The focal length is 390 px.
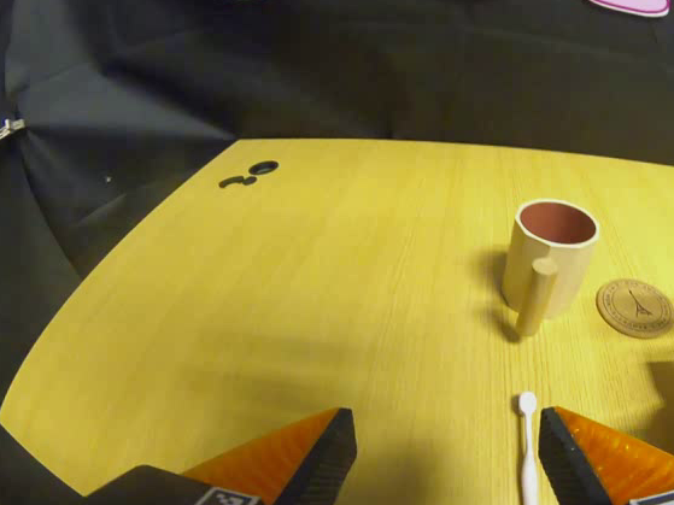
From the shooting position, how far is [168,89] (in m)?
0.65

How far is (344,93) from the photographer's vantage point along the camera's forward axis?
0.62 meters

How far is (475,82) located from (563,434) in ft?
1.95

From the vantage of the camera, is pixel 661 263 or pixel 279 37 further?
pixel 279 37

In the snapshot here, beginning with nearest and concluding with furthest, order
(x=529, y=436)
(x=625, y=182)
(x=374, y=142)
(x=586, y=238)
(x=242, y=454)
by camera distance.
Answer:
1. (x=242, y=454)
2. (x=529, y=436)
3. (x=586, y=238)
4. (x=625, y=182)
5. (x=374, y=142)

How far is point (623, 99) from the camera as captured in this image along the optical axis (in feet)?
1.50

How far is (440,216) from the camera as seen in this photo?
48.9 centimetres

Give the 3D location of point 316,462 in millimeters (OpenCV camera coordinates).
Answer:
(-12, 75, 108)

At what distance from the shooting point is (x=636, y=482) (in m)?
0.07

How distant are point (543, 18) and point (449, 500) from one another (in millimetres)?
662

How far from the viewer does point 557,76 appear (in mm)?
476

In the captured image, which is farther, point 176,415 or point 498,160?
point 498,160

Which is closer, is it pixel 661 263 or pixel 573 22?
pixel 661 263

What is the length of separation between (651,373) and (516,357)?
5.24 inches

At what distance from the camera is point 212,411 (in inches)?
12.15

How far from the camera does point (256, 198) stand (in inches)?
23.08

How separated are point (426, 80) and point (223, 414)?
1.924 ft

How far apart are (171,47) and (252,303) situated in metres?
0.56

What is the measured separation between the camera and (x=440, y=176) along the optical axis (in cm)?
57.0

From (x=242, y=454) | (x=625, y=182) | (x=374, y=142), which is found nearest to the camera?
(x=242, y=454)

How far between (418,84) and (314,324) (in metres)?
0.46

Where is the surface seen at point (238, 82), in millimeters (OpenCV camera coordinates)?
(-201, -339, 632)

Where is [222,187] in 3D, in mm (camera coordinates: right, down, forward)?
(-199, -120, 631)
